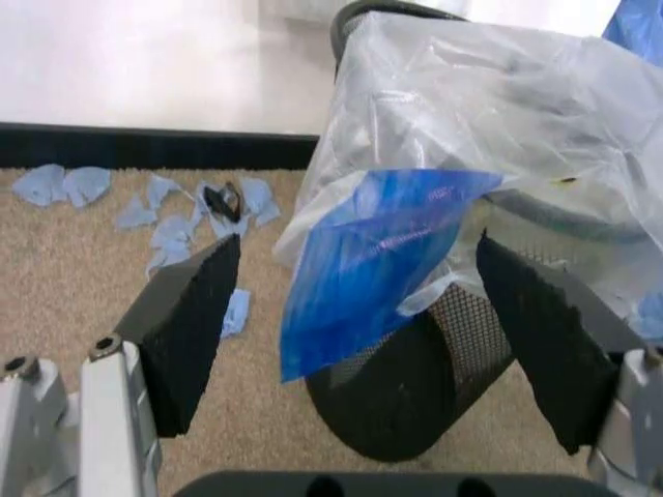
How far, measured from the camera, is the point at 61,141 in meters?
0.450

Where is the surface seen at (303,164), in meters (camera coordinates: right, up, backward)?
(-0.047, 0.113, -0.582)

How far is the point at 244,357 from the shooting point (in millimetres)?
384

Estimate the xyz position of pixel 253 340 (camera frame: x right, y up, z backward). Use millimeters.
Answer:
(-91, -79, -398)

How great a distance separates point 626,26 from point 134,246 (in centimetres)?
114.3

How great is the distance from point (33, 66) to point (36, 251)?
0.169m

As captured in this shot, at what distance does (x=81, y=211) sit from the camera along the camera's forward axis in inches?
17.17

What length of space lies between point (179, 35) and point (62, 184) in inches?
8.66

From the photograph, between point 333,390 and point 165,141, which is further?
point 165,141

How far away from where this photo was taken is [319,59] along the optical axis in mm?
506

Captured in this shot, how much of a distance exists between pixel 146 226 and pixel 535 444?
55.2 centimetres

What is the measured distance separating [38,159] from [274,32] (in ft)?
1.135

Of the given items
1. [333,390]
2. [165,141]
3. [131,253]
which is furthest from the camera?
[165,141]

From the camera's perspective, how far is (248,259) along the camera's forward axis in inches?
18.12

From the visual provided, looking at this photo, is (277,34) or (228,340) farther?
(277,34)

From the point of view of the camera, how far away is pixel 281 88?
514 mm

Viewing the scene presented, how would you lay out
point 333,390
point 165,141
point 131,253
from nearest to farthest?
1. point 333,390
2. point 131,253
3. point 165,141

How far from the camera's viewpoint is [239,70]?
480 mm

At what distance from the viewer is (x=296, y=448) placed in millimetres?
344

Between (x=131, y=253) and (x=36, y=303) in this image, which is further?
(x=131, y=253)

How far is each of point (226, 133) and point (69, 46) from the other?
202mm

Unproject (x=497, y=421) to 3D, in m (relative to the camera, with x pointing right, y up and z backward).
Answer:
(0.216, -0.165, -0.431)

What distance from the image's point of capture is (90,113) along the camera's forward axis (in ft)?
1.489
